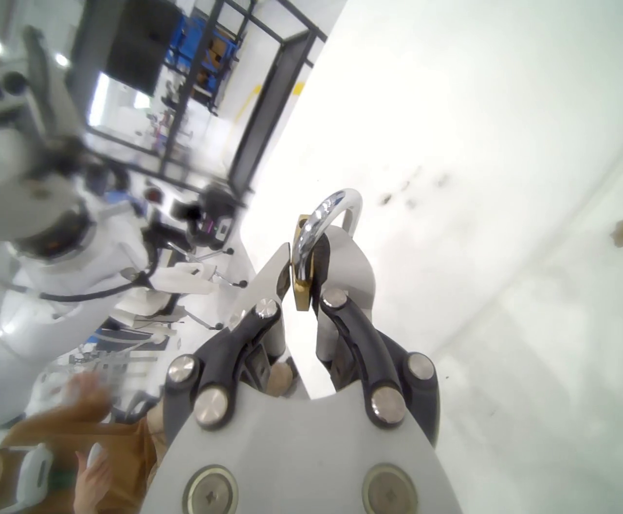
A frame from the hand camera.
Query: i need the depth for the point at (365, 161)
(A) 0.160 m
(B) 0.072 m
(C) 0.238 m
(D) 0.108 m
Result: (C)
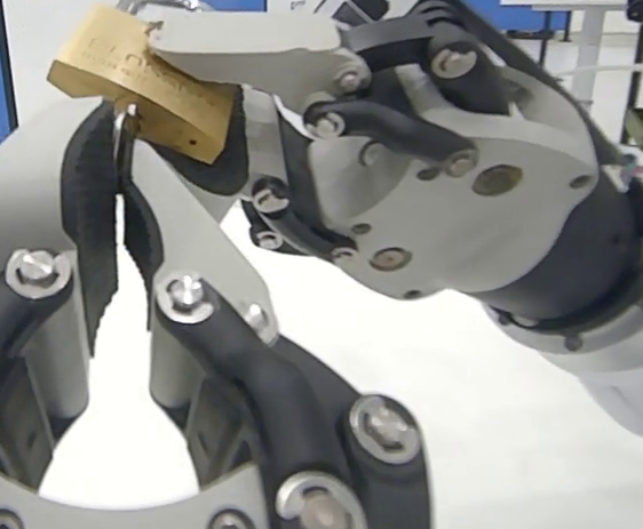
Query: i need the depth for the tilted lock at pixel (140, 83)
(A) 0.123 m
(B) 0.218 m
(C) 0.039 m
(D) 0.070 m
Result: (A)
